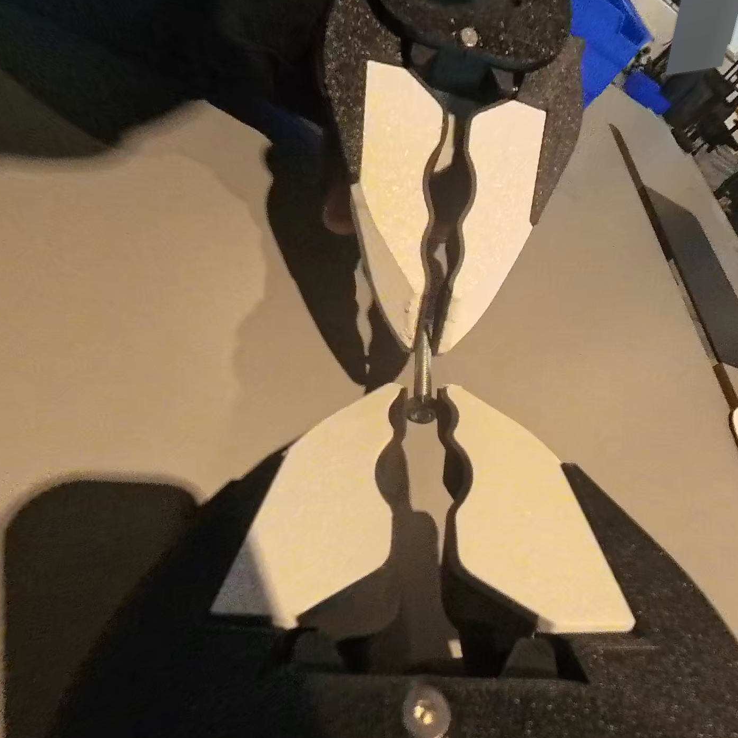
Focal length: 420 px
**Question:** Could you estimate how far the spot at pixel (33, 374) is from the camera?
**Answer:** Approx. 0.151 m.

**Question:** the depth at the spot at pixel (247, 112)?
**Answer:** Approx. 0.267 m.

**Question:** Which one's further back, the spot at pixel (432, 324) or the spot at pixel (497, 475)?
**Answer:** The spot at pixel (432, 324).

**Question:** Please compare the spot at pixel (359, 578) and the spot at pixel (561, 78) and say which is nearer to the camera.
**Answer:** The spot at pixel (359, 578).

**Question:** What's the range from the camera to the spot at pixel (46, 250)?
**Answer:** Approx. 0.176 m.

